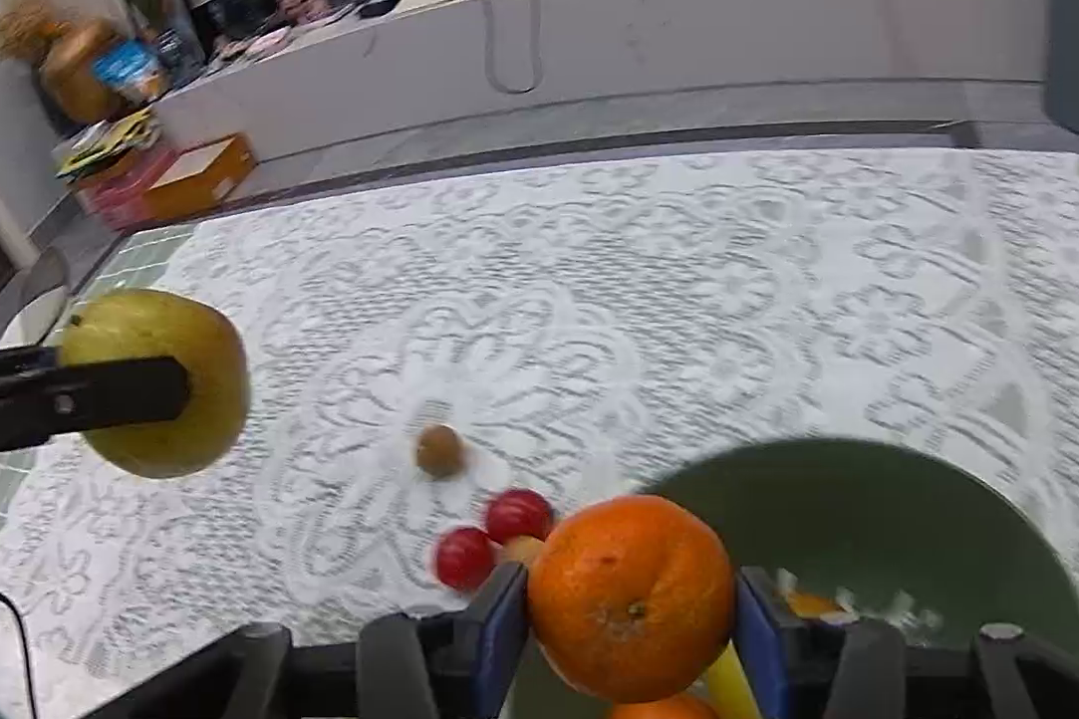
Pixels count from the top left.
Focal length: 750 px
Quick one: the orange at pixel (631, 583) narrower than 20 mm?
nope
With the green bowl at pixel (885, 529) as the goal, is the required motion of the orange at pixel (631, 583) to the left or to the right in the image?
right
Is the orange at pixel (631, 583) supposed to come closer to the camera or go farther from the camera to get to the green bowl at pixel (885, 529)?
farther
